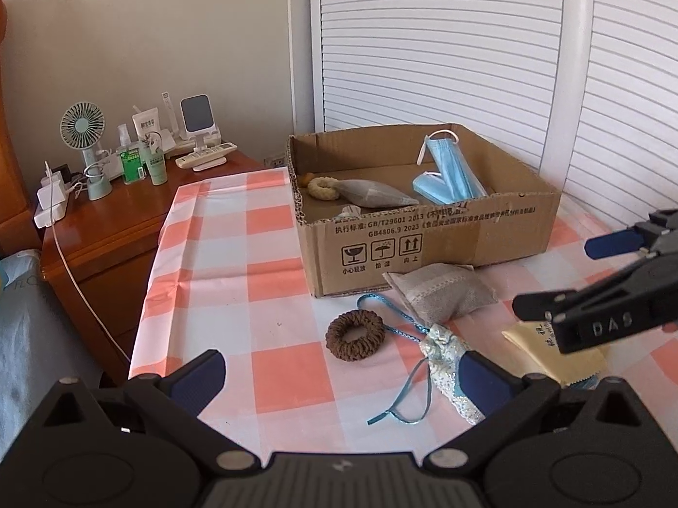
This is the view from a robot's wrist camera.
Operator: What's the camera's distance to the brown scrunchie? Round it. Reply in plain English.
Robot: Around 26cm.
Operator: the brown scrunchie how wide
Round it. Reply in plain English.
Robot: That'd be about 5cm.
